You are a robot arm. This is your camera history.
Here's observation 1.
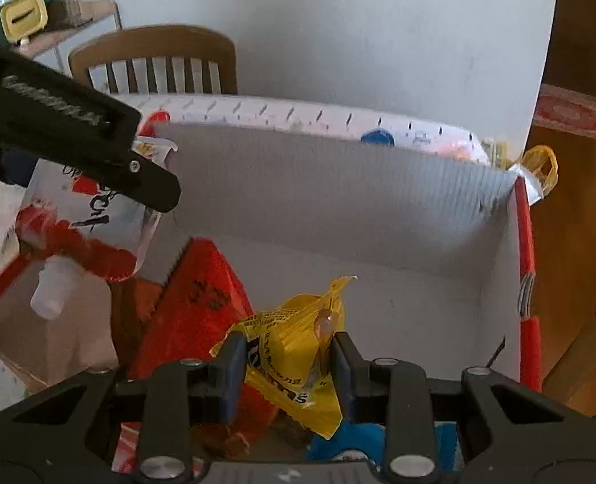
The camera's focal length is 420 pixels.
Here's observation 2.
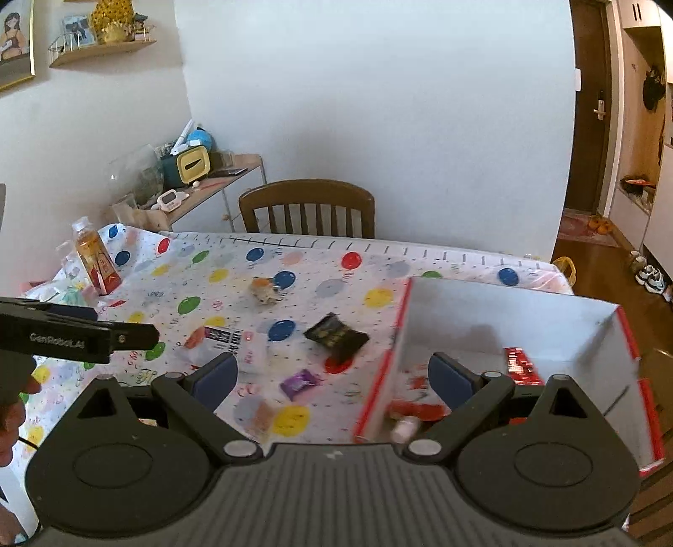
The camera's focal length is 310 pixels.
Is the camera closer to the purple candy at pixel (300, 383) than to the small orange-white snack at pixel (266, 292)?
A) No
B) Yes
B

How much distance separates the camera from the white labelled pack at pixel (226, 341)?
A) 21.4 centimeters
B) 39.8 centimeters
B

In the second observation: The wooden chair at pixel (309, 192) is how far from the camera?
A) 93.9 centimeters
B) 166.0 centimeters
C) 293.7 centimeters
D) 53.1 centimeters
A

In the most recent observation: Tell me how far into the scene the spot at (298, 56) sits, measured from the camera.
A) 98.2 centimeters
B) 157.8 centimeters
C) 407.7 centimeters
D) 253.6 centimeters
A

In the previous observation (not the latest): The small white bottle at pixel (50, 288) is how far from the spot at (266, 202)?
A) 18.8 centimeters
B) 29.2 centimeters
A

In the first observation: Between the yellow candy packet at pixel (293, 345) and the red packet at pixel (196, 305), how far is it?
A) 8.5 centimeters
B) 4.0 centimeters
A

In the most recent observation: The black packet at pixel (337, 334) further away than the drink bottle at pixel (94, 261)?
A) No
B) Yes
A

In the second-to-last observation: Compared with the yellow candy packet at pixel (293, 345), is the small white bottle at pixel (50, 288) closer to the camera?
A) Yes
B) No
B

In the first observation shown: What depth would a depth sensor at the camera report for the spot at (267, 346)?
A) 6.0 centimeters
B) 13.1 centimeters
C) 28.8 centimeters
B

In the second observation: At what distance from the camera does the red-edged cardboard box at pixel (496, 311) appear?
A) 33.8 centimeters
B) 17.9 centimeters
A

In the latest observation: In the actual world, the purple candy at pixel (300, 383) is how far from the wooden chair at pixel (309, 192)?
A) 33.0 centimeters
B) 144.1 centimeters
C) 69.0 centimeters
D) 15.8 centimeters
C

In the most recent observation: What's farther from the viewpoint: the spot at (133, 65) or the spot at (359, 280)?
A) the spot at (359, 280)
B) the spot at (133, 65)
B

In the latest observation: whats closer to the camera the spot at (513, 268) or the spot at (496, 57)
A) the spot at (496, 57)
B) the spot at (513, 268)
B

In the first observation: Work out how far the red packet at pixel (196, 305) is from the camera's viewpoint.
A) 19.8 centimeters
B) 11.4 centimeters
A

